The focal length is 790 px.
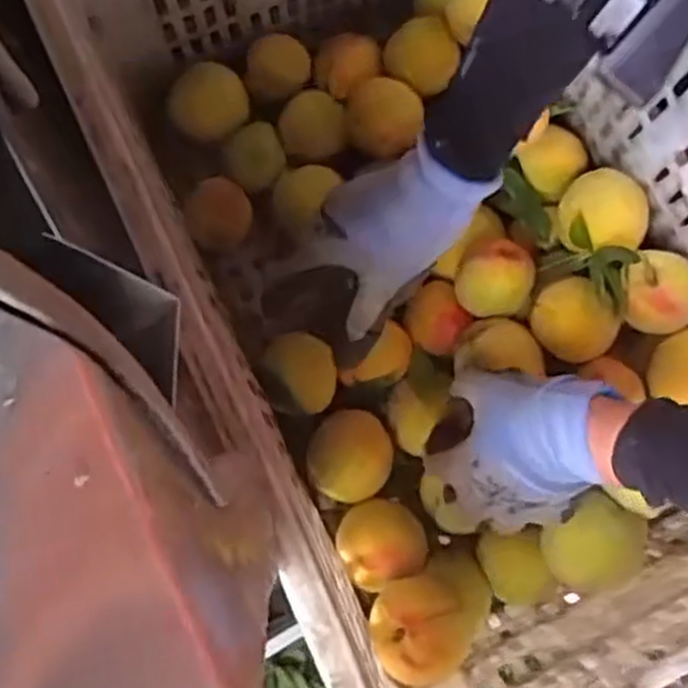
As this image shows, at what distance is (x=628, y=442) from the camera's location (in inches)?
16.38

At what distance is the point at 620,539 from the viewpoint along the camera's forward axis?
540 millimetres

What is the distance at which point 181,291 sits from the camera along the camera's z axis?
0.38 metres

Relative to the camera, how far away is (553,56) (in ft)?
1.39

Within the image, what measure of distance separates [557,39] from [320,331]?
283 millimetres

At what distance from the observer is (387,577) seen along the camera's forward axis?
57.2 cm

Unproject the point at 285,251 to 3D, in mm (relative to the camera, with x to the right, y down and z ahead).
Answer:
(-50, -80, 658)

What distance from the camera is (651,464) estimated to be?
41.1cm

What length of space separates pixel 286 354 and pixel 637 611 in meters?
0.30

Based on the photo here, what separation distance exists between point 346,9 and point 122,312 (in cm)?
46.6

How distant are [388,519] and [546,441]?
17.2 centimetres

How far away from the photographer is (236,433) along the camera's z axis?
369 mm

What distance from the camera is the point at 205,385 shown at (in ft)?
1.24

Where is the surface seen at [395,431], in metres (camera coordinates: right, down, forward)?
(0.038, 0.063, 0.604)

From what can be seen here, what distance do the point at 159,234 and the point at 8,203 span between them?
90 mm

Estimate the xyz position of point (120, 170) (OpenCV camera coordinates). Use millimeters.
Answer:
(-110, -87, 382)

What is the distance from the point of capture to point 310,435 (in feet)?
1.97
